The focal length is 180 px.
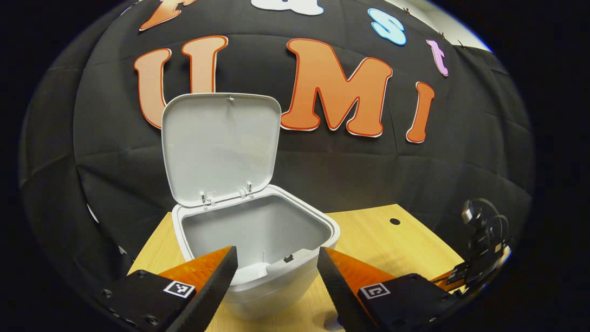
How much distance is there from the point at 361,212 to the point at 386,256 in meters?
0.324

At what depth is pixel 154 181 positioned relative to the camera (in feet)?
1.573

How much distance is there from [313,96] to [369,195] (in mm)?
547

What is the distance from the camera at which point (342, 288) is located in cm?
7.8

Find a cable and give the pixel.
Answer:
(500,215)

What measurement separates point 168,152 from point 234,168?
0.129 meters

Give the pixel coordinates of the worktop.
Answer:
[379, 241]

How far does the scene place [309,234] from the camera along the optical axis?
31.6 cm

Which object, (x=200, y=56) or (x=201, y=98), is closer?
(x=201, y=98)

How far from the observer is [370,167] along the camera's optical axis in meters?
0.654

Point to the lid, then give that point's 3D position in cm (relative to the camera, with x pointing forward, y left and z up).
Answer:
(219, 144), at (26.7, 12.4, 4.2)

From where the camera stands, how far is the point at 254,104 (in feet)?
0.905

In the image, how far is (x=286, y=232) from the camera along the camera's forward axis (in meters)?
0.379

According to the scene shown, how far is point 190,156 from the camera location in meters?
0.238

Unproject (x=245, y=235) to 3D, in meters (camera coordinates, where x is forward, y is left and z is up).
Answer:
(0.389, 0.120, -0.196)

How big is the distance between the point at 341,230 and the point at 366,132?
0.440 m

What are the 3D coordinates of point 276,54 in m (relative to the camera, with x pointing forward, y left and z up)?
(0.384, 0.041, 0.348)

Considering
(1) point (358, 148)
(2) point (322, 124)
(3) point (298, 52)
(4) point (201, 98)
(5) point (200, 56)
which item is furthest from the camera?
(1) point (358, 148)

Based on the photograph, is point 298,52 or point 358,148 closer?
point 298,52

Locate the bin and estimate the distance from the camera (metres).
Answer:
[260, 290], 0.152 metres

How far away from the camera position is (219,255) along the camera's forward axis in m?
0.114
